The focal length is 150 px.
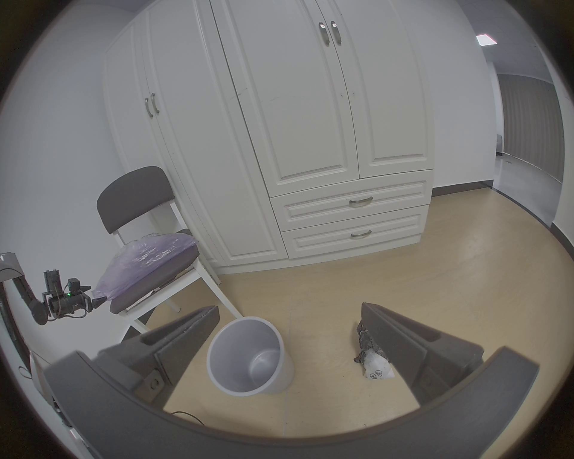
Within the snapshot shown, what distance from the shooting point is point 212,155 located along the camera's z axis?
0.583 metres

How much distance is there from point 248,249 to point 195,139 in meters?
0.607

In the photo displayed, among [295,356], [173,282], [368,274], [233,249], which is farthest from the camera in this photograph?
[233,249]

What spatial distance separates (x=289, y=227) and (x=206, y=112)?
0.629m

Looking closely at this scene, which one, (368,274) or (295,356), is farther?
(368,274)

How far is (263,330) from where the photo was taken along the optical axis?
0.437 m

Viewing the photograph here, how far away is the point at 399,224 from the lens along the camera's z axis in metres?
0.702

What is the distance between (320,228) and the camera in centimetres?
74.1

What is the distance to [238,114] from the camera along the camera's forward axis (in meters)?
0.493

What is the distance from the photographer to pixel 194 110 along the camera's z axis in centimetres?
47.6

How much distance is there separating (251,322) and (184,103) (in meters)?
0.868

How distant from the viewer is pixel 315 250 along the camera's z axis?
82.1cm

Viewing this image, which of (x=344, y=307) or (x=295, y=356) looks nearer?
(x=295, y=356)

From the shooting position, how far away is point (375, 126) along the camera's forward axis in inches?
19.07

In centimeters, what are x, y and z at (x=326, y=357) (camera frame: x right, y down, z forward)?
(14.5, 46.2, 45.6)

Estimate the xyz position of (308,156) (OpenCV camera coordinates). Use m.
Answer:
(0.083, -0.289, 0.575)

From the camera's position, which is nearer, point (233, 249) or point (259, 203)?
point (259, 203)

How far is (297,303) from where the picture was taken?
69.6 centimetres

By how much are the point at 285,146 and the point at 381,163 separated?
402mm

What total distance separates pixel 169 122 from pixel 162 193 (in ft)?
1.077

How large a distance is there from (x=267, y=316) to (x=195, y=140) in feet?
2.795

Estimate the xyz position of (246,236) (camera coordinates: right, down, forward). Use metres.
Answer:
(-0.210, 0.033, 0.800)

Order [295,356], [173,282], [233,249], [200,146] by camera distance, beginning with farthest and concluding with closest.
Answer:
[233,249] → [200,146] → [295,356] → [173,282]
